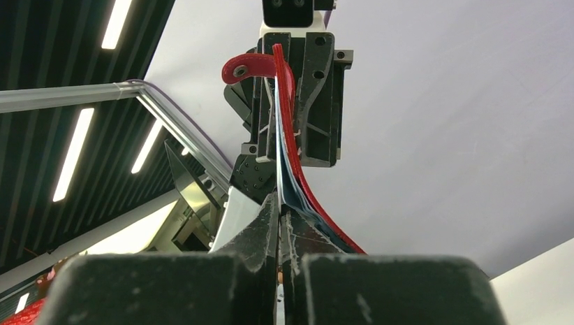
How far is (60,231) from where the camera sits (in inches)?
127.41

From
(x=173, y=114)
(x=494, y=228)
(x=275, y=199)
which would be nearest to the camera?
(x=275, y=199)

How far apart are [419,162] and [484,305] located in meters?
0.626

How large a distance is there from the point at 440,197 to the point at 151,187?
4.294 m

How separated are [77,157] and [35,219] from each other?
0.766 metres

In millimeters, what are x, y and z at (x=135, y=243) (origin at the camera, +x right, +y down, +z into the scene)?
(-2230, 1195, 4395)

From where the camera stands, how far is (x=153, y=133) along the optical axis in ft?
11.179

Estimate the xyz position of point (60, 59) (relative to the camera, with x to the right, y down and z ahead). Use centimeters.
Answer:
(-144.6, -66.0, 189.6)

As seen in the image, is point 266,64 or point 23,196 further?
point 23,196

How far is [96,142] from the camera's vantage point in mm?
2745

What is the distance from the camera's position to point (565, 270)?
1.533 ft

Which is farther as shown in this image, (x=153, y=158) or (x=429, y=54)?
(x=153, y=158)

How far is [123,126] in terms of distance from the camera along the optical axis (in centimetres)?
291.5

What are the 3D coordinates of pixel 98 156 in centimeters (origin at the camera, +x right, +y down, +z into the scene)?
(-183.8, -5.4, 289.8)

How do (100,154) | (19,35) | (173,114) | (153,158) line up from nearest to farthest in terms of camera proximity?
(173,114), (19,35), (100,154), (153,158)

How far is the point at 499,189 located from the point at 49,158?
9.829 ft

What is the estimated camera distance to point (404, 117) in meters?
0.594

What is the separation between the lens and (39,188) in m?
2.560

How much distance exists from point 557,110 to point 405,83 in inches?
9.43

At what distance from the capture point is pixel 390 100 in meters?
0.596

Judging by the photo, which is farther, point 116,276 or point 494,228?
point 494,228

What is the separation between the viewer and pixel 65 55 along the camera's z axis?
1899 millimetres

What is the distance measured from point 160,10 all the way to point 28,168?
5.274 feet
